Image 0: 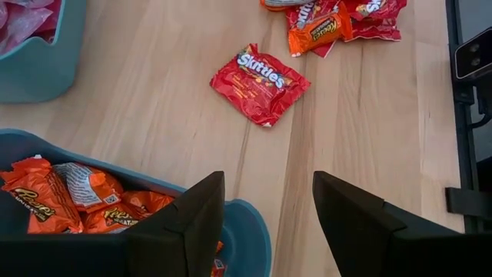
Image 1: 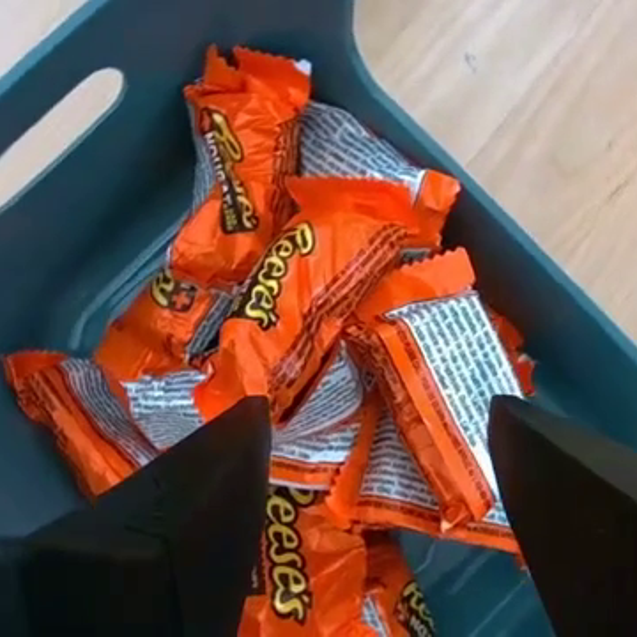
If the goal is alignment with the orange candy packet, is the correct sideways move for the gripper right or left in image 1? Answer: Right.
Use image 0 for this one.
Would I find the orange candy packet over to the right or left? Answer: Left.
